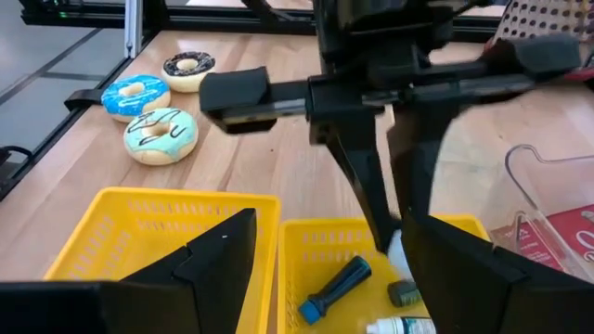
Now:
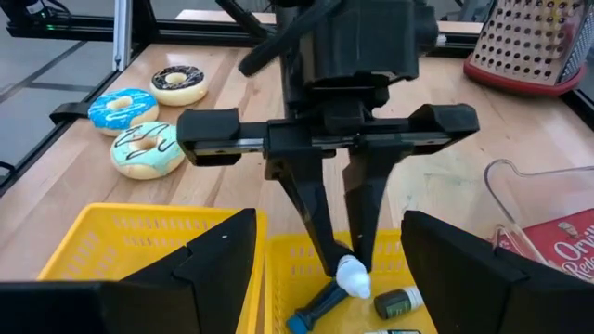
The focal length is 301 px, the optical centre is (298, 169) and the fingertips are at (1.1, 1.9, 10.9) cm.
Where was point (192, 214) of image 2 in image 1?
[205, 199]
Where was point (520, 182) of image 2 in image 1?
[540, 169]
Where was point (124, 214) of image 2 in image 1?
[138, 198]
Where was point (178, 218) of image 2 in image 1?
[191, 202]
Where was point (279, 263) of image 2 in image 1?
[292, 249]
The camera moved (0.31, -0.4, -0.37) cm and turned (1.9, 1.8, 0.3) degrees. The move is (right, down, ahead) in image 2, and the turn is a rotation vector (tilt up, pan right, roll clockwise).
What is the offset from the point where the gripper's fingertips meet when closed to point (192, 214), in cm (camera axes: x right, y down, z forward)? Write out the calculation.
In image 1: (205, 199)
Lens distortion: small
With the camera's turn undone = (205, 199) rotated by (-1.9, -1.8, -0.3) degrees = (194, 210)
Disparity in y = 210 - 214 = -4 px, too small to triangulate
Estimated depth ≈ 24.5 cm
Right of the camera = (x - centre x) · depth / focal length = (192 - 298) · 24.5 / 301 = -8.6 cm
Down from the camera = (y - centre y) · depth / focal length = (214 - 169) · 24.5 / 301 = 3.7 cm
Offset = (right, down, depth) - fingertips = (-8.6, 3.7, 24.5) - (1.1, 1.9, 10.9) = (-9.7, 1.8, 13.6) cm
Between the fingers? no
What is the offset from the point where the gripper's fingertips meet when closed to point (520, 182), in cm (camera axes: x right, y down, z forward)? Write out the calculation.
In image 1: (540, 169)
Lens distortion: small
With the camera's turn undone = (540, 169) rotated by (-1.9, -1.8, -0.3) degrees = (525, 178)
Disparity in x = 525 - 520 = 5 px, too small to triangulate
Estimated depth ≈ 25.3 cm
Right of the camera = (x - centre x) · depth / focal length = (520 - 298) · 25.3 / 301 = 18.7 cm
Down from the camera = (y - centre y) · depth / focal length = (182 - 169) · 25.3 / 301 = 1.1 cm
Offset = (right, down, depth) - fingertips = (18.7, 1.1, 25.3) - (1.1, 1.9, 10.9) = (17.6, -0.8, 14.4) cm
Between the fingers? no
